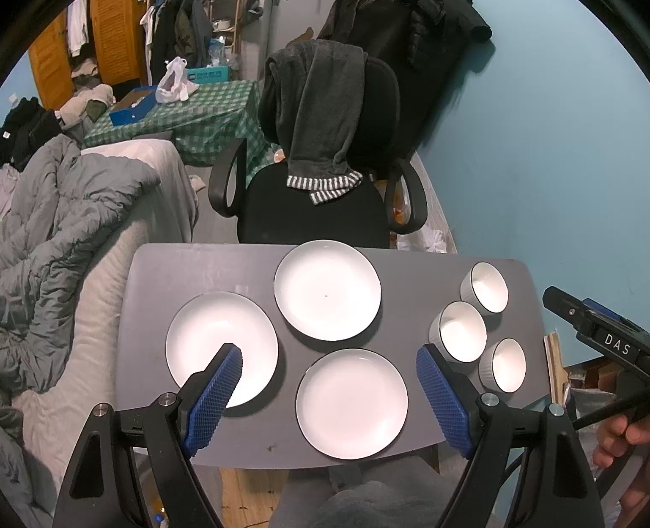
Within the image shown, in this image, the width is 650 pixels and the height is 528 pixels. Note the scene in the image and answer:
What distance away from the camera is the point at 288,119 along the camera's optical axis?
28.51 inches

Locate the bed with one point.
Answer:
(54,252)

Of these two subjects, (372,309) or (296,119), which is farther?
(296,119)

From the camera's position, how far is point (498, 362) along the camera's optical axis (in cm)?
42.6

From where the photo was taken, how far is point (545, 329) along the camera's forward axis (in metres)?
0.490

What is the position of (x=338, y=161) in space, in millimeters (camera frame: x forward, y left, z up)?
(844, -47, 351)

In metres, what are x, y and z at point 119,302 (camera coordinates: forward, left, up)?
(0.599, 0.620, -0.107)

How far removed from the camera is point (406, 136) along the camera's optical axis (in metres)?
1.067

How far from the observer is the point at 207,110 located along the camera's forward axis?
1137 mm

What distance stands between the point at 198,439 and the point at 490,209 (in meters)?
0.906

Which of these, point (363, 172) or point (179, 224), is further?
point (179, 224)

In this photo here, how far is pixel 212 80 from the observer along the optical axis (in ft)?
4.442

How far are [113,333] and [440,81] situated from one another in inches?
56.79

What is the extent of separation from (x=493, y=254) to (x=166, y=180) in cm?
123.8

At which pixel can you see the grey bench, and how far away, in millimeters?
(202, 265), 424 millimeters

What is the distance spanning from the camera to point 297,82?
2.081 feet

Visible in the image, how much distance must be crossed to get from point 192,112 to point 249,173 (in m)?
0.507

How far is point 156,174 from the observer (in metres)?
0.768

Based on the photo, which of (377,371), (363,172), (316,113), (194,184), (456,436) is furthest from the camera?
(194,184)
